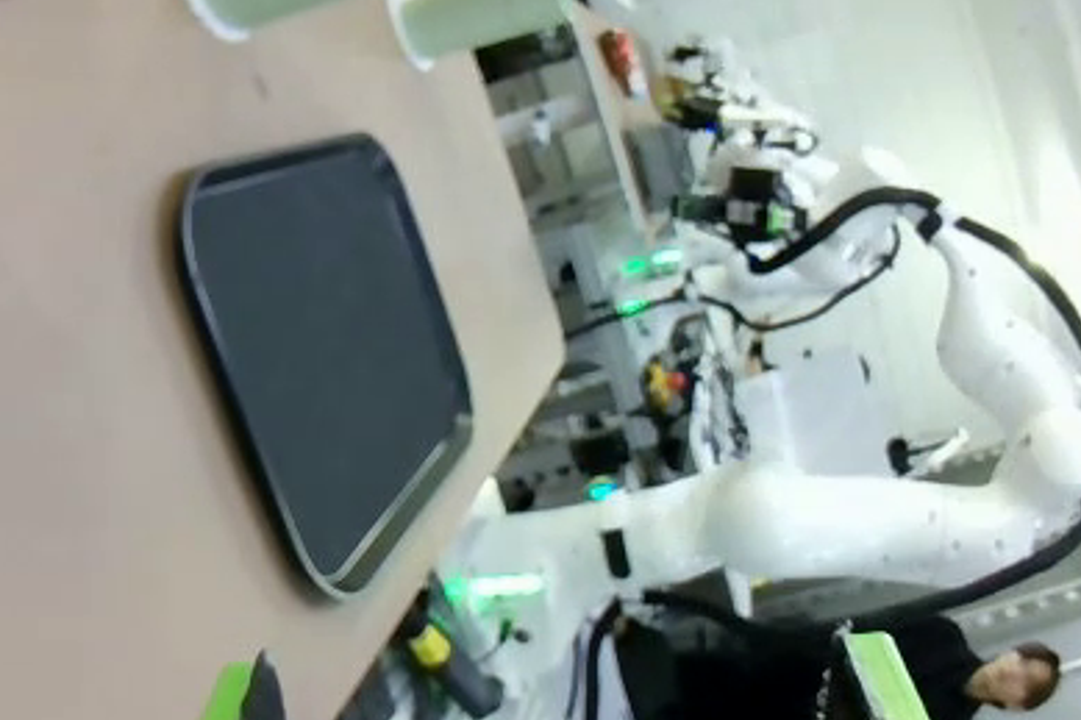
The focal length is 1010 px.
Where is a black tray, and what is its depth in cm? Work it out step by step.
Pixel: (307, 279)
Edges: (265, 157), (399, 537)
Size in pixels = sqrt((399 - 265)^2 + (537 - 157)^2) = 403 px
True size ≈ 26.1 cm
Distance from the camera = focal length * true size / size in pixels = 1010 * 26.1 / 403 = 65.4 cm
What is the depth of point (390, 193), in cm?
80.9
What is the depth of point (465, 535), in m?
1.129
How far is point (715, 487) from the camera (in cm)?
105.0
